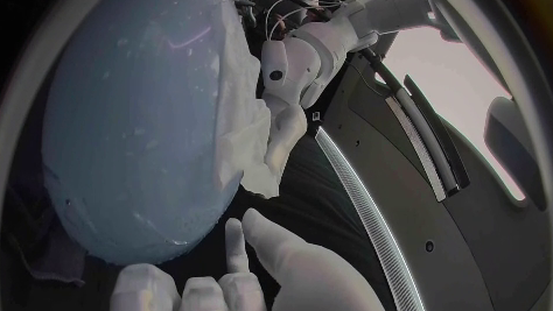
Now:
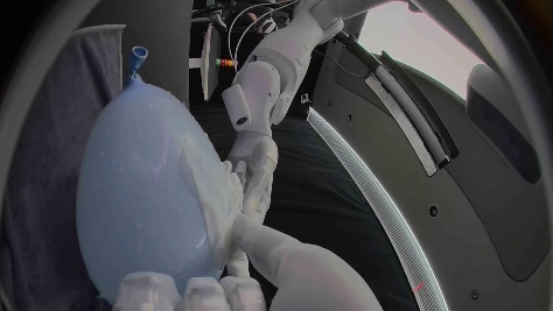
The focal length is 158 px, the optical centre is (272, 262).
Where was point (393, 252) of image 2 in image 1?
[385, 280]
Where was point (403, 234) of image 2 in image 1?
[396, 264]
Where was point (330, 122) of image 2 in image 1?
[337, 144]
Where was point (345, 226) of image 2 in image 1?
[341, 245]
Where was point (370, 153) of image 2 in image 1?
[373, 180]
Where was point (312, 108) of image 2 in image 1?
[321, 128]
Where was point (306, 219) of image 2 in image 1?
[303, 229]
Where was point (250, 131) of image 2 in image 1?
[278, 97]
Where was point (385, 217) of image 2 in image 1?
[380, 245]
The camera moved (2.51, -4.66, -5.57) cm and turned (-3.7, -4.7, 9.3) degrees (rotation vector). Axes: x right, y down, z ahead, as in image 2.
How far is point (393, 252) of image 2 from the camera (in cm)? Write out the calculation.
Match in image 1: (385, 280)
Lens distortion: too large to triangulate
Estimated depth: about 127.6 cm
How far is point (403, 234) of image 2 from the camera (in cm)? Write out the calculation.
Match in image 1: (396, 264)
Lens distortion: too large to triangulate
Estimated depth: about 115.8 cm
